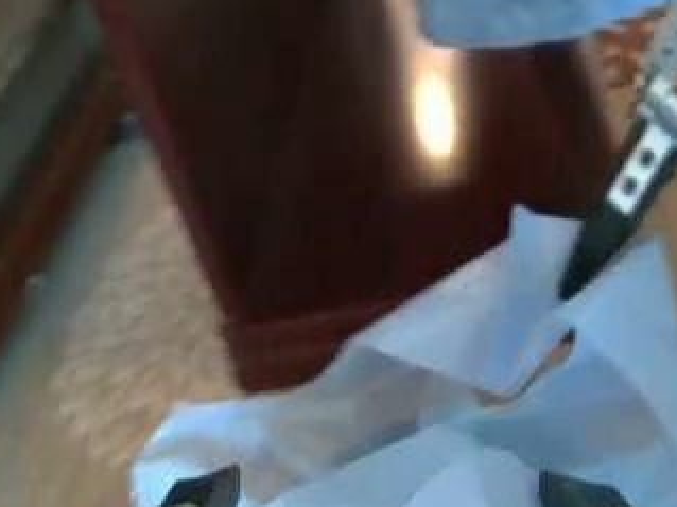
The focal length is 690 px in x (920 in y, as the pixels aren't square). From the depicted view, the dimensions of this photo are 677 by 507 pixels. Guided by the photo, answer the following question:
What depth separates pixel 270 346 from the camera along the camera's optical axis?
2.478ft

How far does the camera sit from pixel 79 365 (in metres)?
0.93

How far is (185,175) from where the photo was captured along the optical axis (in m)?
0.68

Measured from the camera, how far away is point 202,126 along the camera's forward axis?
0.67 metres

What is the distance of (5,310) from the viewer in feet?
2.88

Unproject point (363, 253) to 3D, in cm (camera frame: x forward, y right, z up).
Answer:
(70.8, 2.7, 0.0)

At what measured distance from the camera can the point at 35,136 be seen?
38.23 inches

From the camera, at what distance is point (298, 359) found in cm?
75.4

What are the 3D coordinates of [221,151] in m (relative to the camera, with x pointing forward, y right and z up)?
(0.687, -0.115, 0.076)

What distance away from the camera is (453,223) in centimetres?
67.7

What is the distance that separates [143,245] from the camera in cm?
107.0

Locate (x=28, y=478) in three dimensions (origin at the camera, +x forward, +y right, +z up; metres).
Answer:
(0.824, -0.367, -0.200)
